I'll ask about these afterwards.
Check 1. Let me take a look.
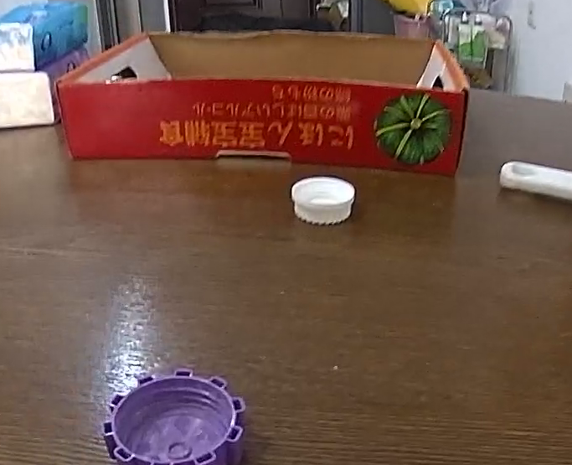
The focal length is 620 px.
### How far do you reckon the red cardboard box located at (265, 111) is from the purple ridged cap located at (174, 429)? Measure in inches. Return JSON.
{"estimate_in": 11.8}

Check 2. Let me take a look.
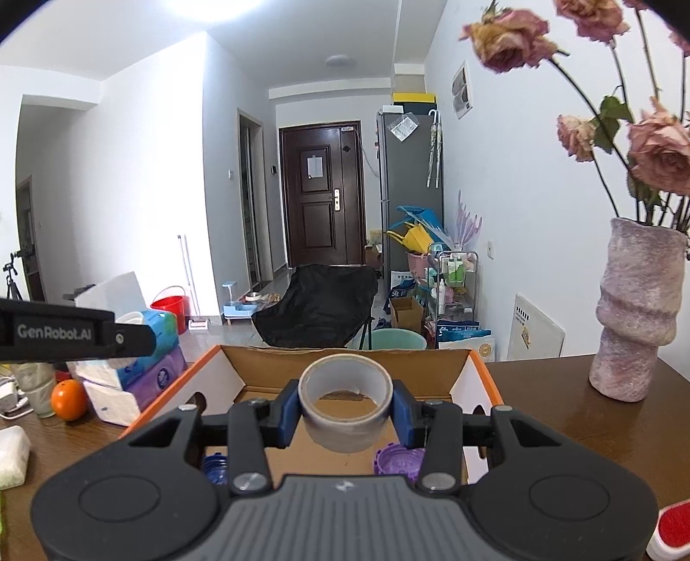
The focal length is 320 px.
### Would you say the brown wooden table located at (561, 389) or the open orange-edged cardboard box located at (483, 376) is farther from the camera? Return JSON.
{"estimate": "brown wooden table"}

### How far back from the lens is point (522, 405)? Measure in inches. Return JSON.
{"estimate_in": 13.8}

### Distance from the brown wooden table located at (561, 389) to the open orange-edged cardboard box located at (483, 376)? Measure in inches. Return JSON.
{"estimate_in": 7.0}

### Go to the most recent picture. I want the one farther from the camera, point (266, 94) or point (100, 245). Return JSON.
{"estimate": "point (266, 94)"}

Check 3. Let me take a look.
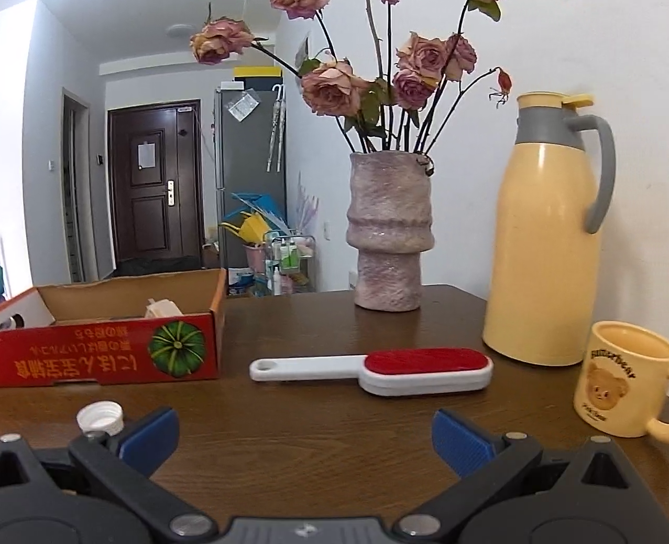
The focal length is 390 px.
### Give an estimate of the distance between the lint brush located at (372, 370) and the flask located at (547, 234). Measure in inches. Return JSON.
{"estimate_in": 9.3}

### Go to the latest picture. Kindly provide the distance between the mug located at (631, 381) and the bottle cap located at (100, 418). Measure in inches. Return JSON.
{"estimate_in": 17.1}

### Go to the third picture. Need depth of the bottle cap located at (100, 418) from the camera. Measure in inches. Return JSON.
{"estimate_in": 10.1}

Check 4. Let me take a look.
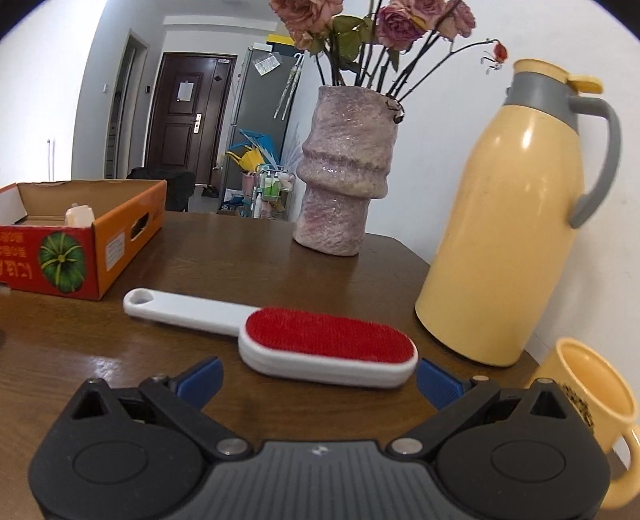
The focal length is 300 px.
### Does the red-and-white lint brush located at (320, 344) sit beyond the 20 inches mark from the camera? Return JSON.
{"estimate": false}

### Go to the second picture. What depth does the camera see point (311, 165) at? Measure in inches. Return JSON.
{"estimate_in": 166.1}

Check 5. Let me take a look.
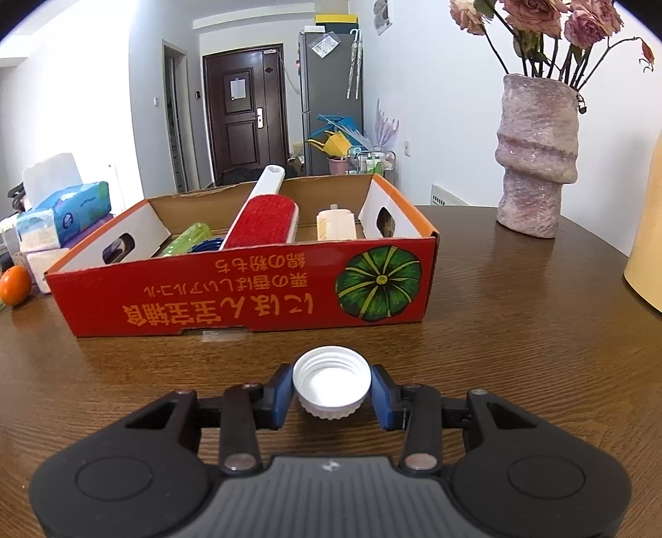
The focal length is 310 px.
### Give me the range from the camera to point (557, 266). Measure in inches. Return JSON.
{"estimate_in": 12.1}

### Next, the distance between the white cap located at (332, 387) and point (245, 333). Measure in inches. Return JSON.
{"estimate_in": 4.5}

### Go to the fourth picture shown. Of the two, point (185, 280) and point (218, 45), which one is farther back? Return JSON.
{"estimate": "point (218, 45)"}

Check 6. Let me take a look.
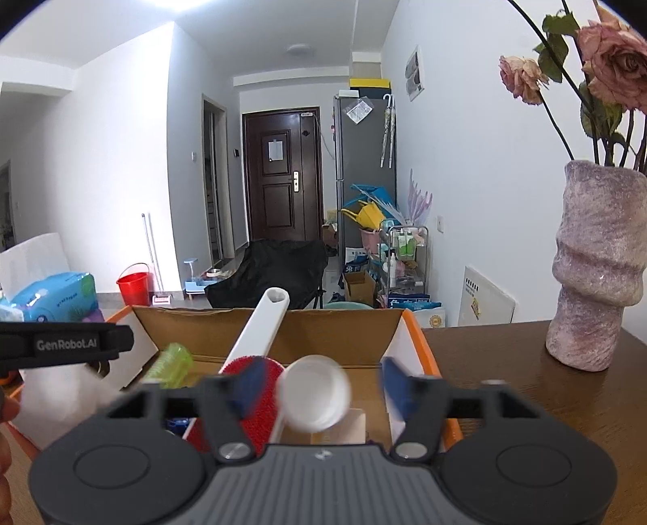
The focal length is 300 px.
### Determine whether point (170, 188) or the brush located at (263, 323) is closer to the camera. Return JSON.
{"estimate": "brush located at (263, 323)"}

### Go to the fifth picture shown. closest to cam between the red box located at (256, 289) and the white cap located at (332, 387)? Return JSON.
{"estimate": "white cap"}

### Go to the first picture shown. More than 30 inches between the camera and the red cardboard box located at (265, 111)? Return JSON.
{"estimate": false}

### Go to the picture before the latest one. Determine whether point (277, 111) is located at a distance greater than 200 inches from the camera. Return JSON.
{"estimate": false}

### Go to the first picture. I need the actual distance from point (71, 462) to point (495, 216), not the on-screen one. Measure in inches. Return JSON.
{"estimate_in": 12.6}

